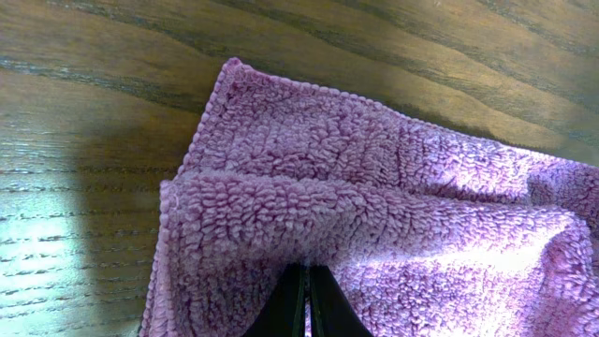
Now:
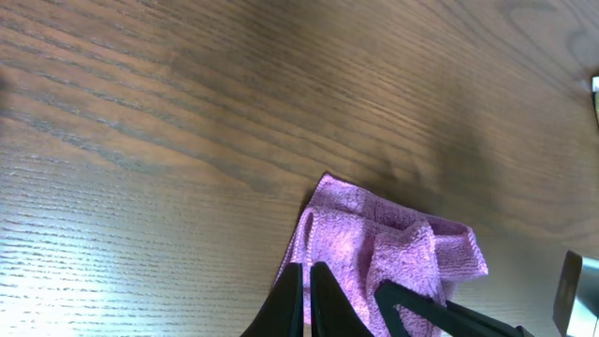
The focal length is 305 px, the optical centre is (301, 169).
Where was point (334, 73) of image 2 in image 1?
out of view
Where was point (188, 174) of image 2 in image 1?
out of view
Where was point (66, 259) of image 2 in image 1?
out of view
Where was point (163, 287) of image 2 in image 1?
out of view
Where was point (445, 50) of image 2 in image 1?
out of view
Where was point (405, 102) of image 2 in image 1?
out of view
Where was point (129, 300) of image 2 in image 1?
out of view
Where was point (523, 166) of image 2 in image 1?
out of view
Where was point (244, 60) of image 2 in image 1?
out of view
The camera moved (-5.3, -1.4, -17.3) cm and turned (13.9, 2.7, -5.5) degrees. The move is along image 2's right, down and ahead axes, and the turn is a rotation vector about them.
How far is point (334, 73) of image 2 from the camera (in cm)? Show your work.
Match in image 1: out of view, so can't triangulate
Estimated depth ≈ 24.6 cm
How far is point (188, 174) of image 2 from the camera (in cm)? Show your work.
Match in image 1: out of view, so can't triangulate
Estimated depth ≈ 20.3 cm
